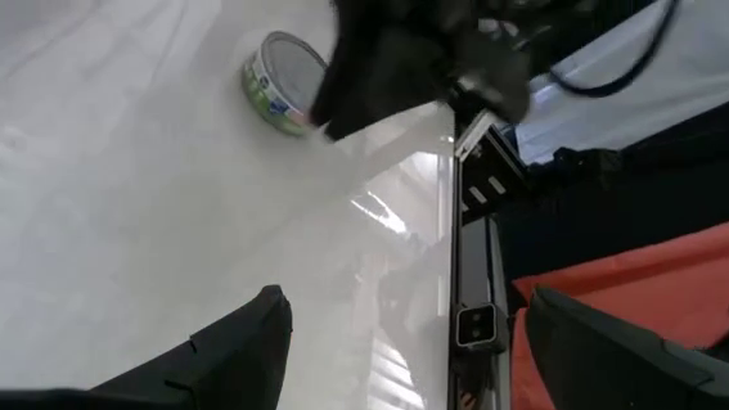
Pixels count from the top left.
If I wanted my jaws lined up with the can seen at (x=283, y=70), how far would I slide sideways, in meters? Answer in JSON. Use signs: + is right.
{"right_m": -0.082}
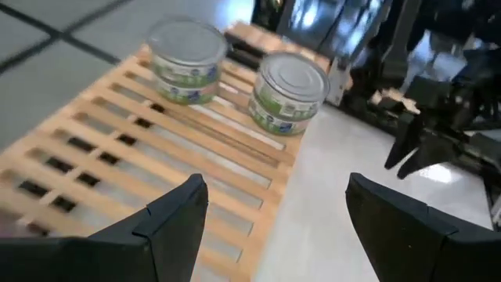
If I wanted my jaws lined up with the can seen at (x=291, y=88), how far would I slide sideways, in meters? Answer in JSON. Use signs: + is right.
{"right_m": 0.030}
